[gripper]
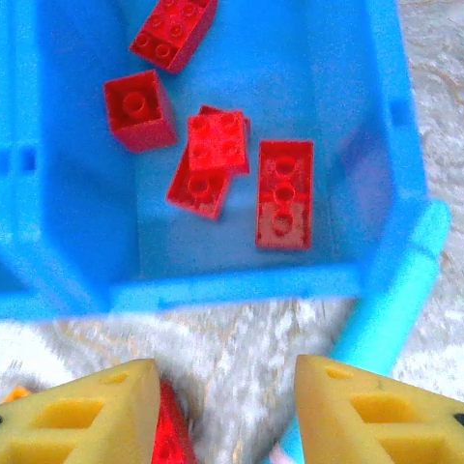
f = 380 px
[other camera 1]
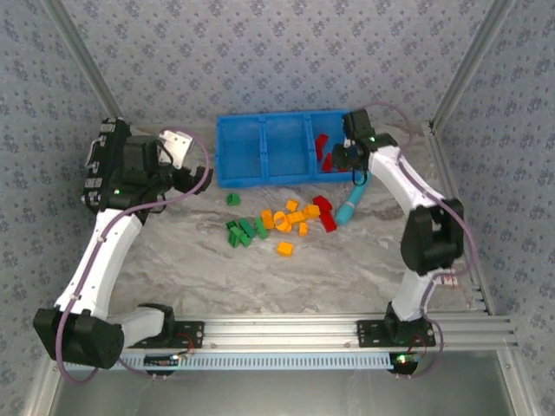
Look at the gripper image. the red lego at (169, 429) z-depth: 21.1 cm
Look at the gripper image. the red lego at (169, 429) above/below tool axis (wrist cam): down 11.8 cm
